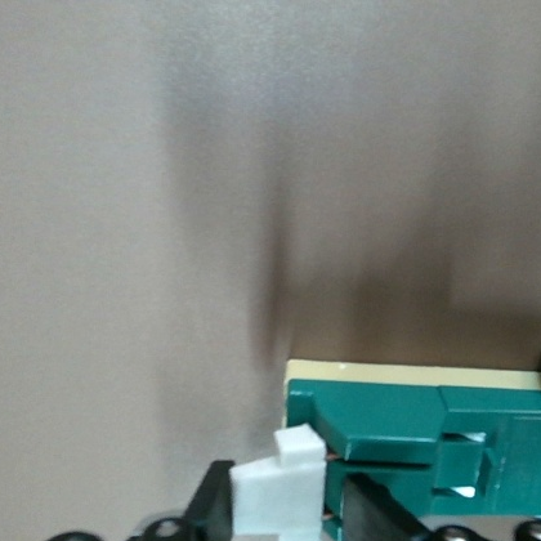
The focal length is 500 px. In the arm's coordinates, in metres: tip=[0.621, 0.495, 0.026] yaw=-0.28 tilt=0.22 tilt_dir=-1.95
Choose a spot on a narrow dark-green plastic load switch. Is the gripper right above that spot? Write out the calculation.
Narrow dark-green plastic load switch: at (503, 445)
Spot straight below the gripper: (291, 492)
Error right in the image: about 0.070 m
Error up in the image: about 0.013 m
Image right, in the arm's axes = (cos(yaw), sin(yaw)) = (cos(-0.28), sin(-0.28)) = (0.961, -0.276)
Image up, in the arm's axes = (-sin(yaw), cos(yaw)) = (0.276, 0.961)
Move = error right * image right + error up * image up = 0.070 * (0.961, -0.276) + 0.013 * (0.276, 0.961) = (0.071, -0.007) m
Goal = tip + move = (0.621, 0.495) + (0.071, -0.007) = (0.692, 0.488) m
Length of the move = sqrt(0.071^2 + (-0.007)^2) = 0.071 m
Lined up (within 0.02 m)? 0.071 >= 0.02, so no
